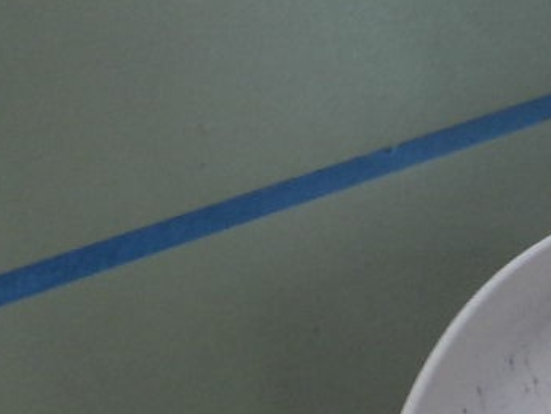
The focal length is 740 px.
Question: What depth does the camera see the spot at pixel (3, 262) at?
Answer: 0.235 m.

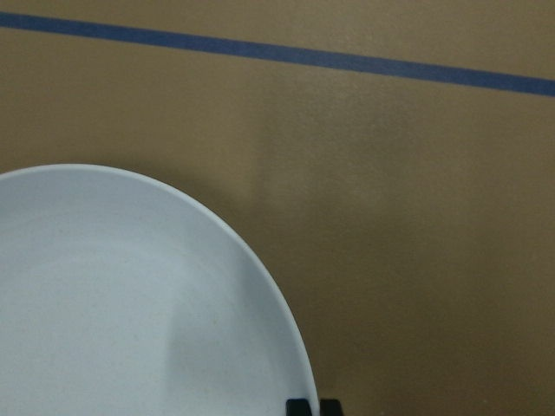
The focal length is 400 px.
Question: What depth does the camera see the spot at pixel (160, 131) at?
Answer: 0.220 m.

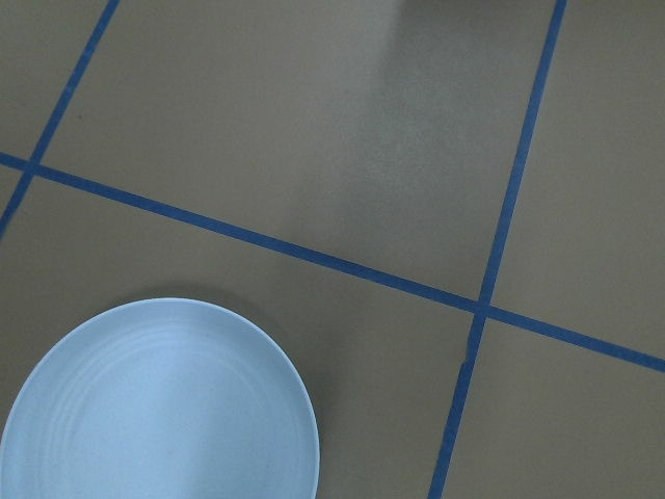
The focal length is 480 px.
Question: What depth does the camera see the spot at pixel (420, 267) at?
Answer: 0.402 m.

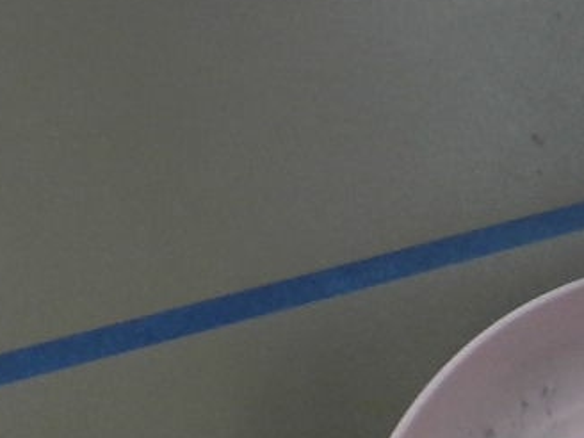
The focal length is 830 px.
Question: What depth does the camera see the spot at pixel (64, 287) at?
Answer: 0.255 m.

